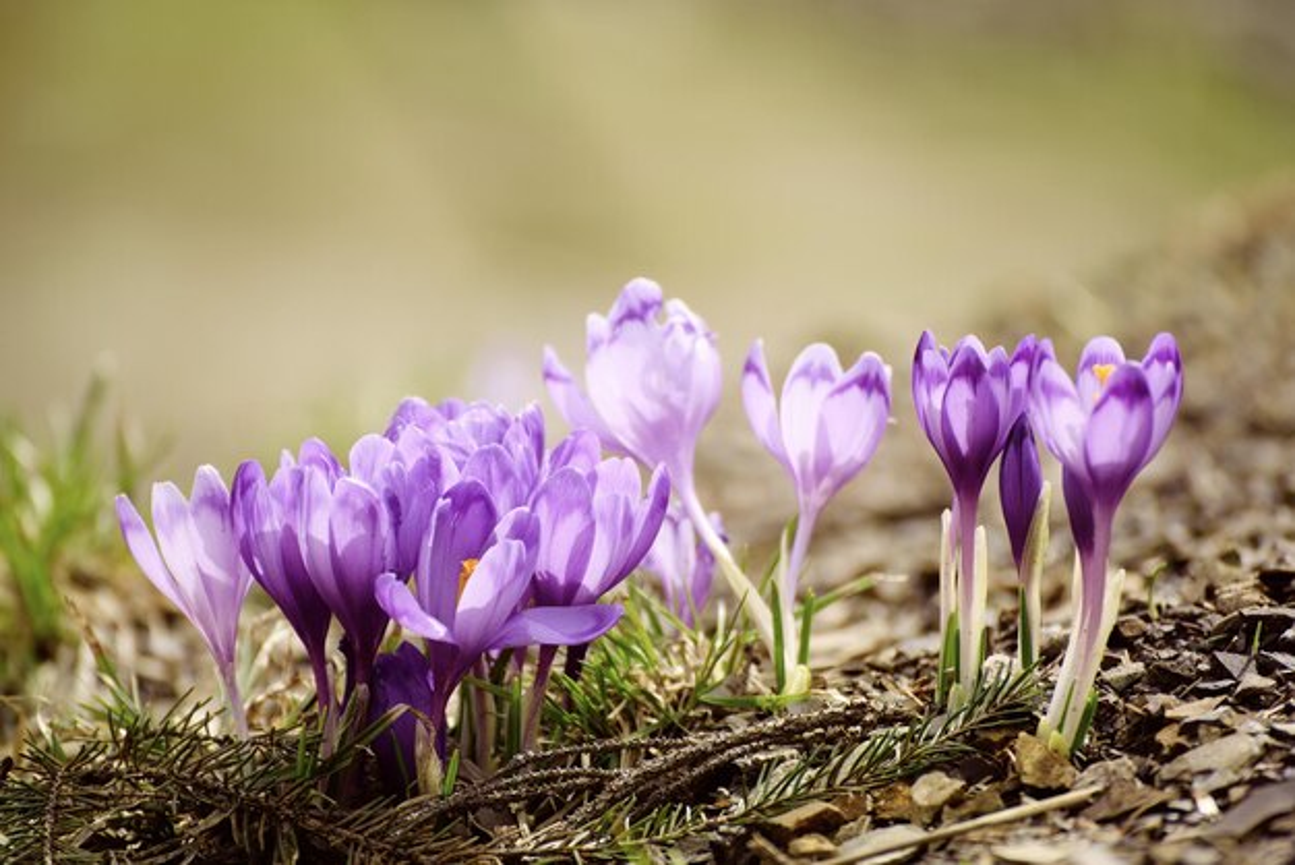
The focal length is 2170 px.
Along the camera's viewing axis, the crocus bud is 54 centimeters out.
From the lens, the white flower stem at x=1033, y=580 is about 54 centimeters away.
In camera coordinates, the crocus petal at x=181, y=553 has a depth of 54 centimeters.
